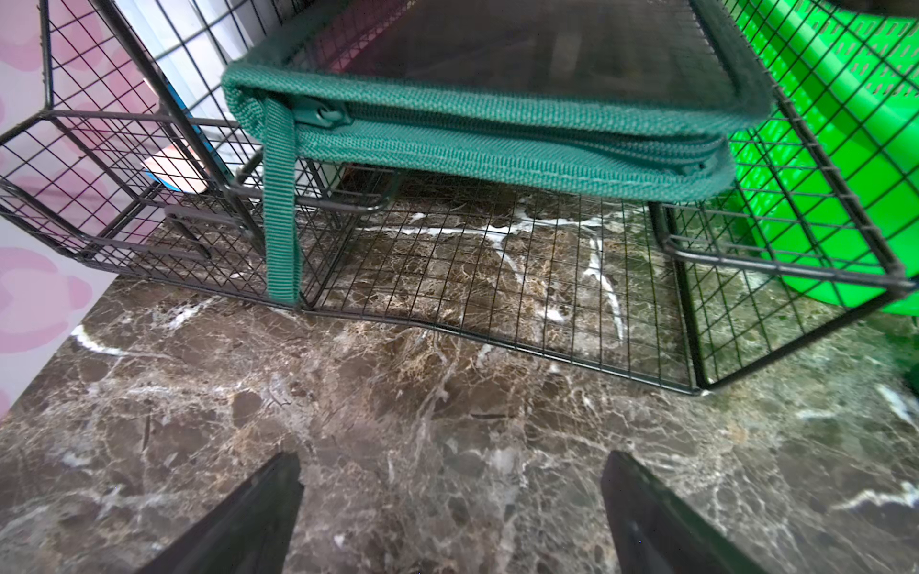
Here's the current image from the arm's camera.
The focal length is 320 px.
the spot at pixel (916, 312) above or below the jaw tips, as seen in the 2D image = Above.
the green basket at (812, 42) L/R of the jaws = Right.
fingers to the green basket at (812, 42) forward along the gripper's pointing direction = 6.3 in.
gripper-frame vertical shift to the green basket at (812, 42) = Up: 4.8 in.
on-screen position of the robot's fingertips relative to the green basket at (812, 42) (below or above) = Below.
